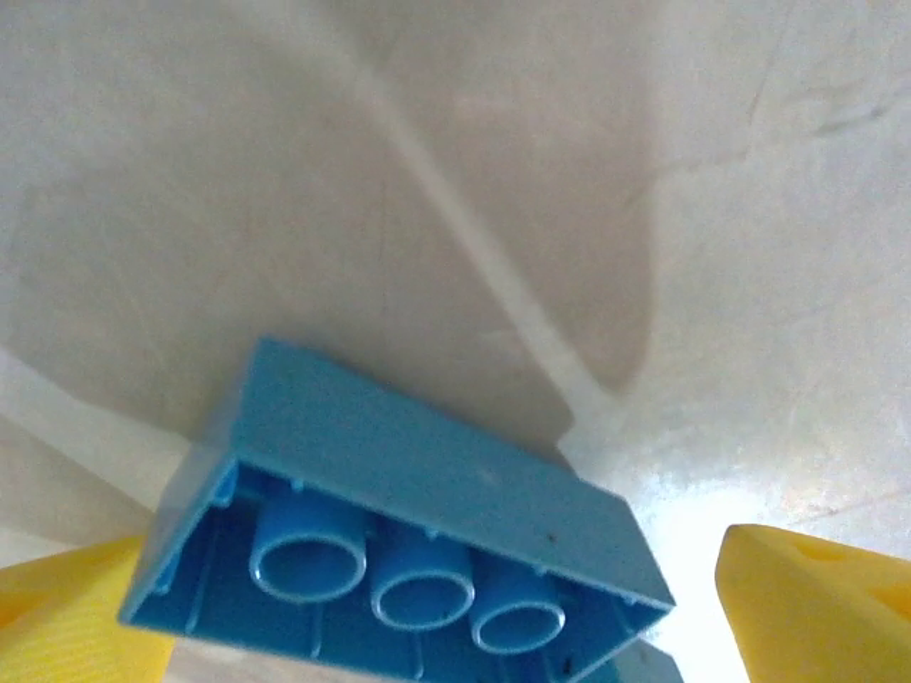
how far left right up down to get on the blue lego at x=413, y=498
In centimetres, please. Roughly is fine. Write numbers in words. Left zero centimetres and up three centimetres
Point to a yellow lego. Not in frame
